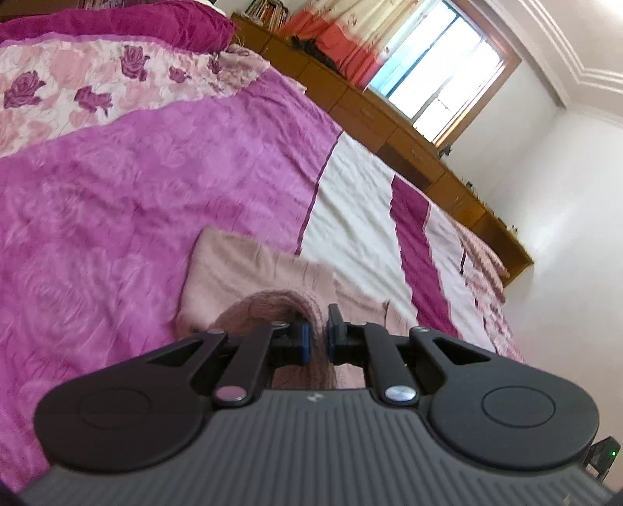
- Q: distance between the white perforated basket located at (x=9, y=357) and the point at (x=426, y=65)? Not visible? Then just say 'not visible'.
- not visible
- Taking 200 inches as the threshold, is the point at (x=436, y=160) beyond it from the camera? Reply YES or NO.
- NO
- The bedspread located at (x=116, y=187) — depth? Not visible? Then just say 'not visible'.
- 12.1 inches
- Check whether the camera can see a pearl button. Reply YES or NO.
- NO
